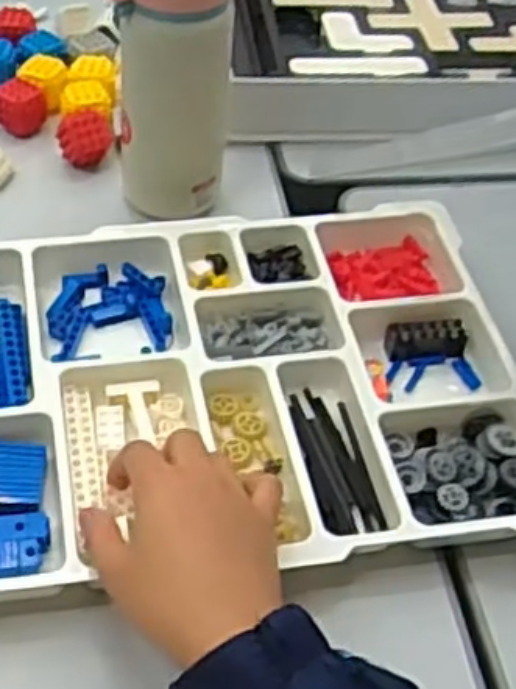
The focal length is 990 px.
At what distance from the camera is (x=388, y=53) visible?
31.35 inches

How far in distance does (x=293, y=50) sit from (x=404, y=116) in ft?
0.349

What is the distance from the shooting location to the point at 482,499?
0.546 m

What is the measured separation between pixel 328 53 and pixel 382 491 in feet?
1.299

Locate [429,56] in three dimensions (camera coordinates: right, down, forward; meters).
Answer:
(0.132, -0.224, 0.799)

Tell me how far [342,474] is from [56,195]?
0.311 m

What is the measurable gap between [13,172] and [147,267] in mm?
153

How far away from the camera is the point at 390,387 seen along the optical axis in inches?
24.11

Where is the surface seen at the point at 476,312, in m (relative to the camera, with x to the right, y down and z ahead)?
(0.134, -0.019, 0.629)

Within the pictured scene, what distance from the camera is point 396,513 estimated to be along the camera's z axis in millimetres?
527

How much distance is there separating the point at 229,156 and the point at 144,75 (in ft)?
0.454

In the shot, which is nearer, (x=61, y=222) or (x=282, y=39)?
(x=61, y=222)

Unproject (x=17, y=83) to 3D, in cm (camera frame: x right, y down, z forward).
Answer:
(-18.6, -20.2, 76.1)

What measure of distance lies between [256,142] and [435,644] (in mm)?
413

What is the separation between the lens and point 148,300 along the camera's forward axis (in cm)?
63.5

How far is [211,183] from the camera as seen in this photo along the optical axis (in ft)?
2.293

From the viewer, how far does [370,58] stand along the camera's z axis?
788 mm

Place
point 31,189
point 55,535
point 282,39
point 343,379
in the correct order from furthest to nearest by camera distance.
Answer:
point 282,39 > point 31,189 > point 343,379 > point 55,535

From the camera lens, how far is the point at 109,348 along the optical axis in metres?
0.615

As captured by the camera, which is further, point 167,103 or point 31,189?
point 31,189

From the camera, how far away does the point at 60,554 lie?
0.494 meters

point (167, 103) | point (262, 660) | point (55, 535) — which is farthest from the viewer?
point (167, 103)

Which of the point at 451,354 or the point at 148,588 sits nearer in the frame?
the point at 148,588
